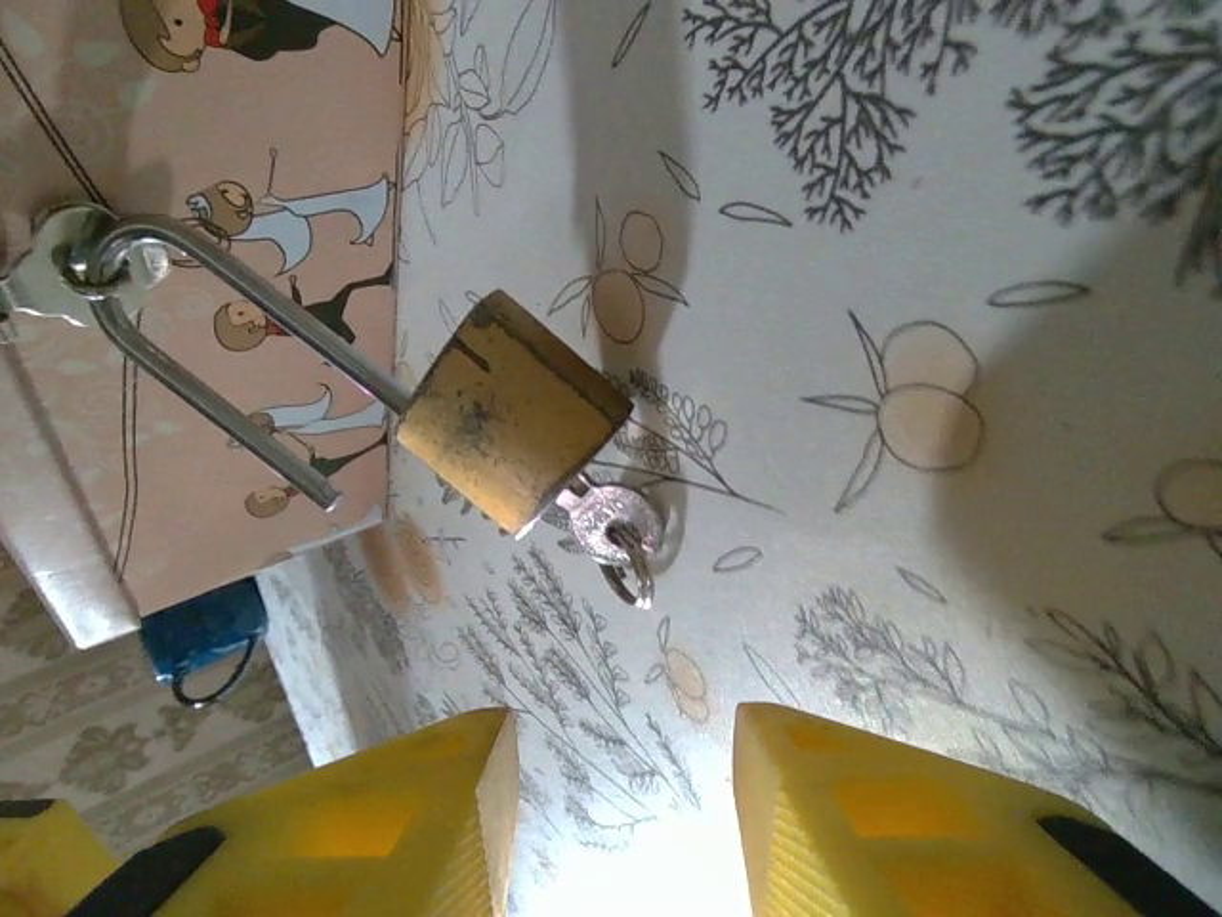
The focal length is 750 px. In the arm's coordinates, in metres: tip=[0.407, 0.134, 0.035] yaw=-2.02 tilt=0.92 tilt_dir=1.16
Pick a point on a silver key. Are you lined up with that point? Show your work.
Silver key: at (617, 522)
Going straight down, the gripper lands at: (756, 661)
Gap right in the picture ≈ -0.031 m
Gap up in the picture ≈ 0.009 m
Picture right, in the arm's axes = (cos(yaw), sin(yaw)) = (cos(-2.02), sin(-2.02)) = (-0.434, -0.901)
Picture up, in the arm's axes = (-sin(yaw), cos(yaw)) = (0.901, -0.434)
Move = gap right × picture right + gap up × picture up = -0.031 × (-0.434, -0.901) + 0.009 × (0.901, -0.434) = (0.022, 0.024) m
New position = tip + move = (0.407, 0.134) + (0.022, 0.024) = (0.429, 0.158) m
Length of the move = √(0.022² + 0.024²) = 0.033 m
Lined up (within 0.02 m)? 0.033 ≥ 0.02, so no
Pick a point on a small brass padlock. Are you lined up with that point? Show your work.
Small brass padlock: at (506, 411)
Going straight down, the gripper lands at: (756, 661)
Gap right in the picture ≈ -0.033 m
Gap up in the picture ≈ 0.033 m
Picture right, in the arm's axes = (cos(yaw), sin(yaw)) = (cos(-2.02), sin(-2.02)) = (-0.434, -0.901)
Picture up, in the arm's axes = (-sin(yaw), cos(yaw)) = (0.901, -0.434)
Move = gap right × picture right + gap up × picture up = -0.033 × (-0.434, -0.901) + 0.033 × (0.901, -0.434) = (0.044, 0.015) m
New position = tip + move = (0.407, 0.134) + (0.044, 0.015) = (0.451, 0.149) m
Length of the move = √(0.044² + 0.015²) = 0.046 m
Lined up (within 0.02 m)? 0.046 ≥ 0.02, so no
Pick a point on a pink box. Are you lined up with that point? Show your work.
Pink box: at (230, 172)
Going straight down, the gripper lands at: (756, 661)
Gap right in the picture ≈ -0.098 m
Gap up in the picture ≈ 0.061 m
Picture right, in the arm's axes = (cos(yaw), sin(yaw)) = (cos(-2.02), sin(-2.02)) = (-0.434, -0.901)
Picture up, in the arm's axes = (-sin(yaw), cos(yaw)) = (0.901, -0.434)
Move = gap right × picture right + gap up × picture up = -0.098 × (-0.434, -0.901) + 0.061 × (0.901, -0.434) = (0.097, 0.062) m
New position = tip + move = (0.407, 0.134) + (0.097, 0.062) = (0.504, 0.196) m
Length of the move = √(0.097² + 0.062²) = 0.115 m
Lined up (within 0.02 m)? 0.115 ≥ 0.02, so no
